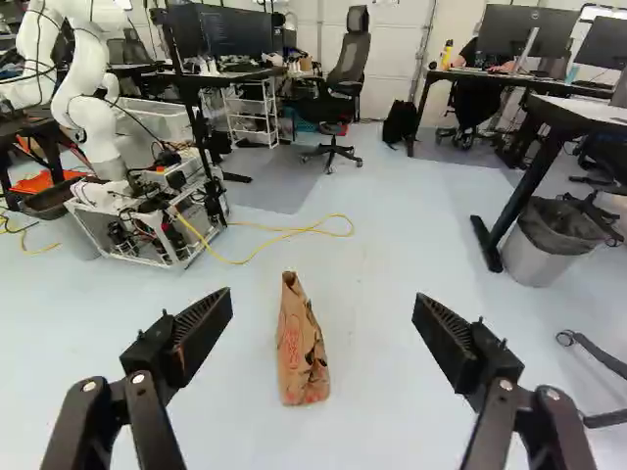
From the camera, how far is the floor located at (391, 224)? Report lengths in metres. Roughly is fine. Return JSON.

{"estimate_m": 1.7}

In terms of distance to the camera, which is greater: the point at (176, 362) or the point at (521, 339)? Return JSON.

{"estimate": "point at (521, 339)"}

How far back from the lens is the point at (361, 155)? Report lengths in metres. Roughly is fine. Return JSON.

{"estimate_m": 2.7}

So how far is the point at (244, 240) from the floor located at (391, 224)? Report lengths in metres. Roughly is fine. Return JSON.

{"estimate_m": 1.0}

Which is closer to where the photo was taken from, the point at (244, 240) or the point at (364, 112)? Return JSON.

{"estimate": "point at (244, 240)"}

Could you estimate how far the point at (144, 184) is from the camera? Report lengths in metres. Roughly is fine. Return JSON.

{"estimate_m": 1.0}

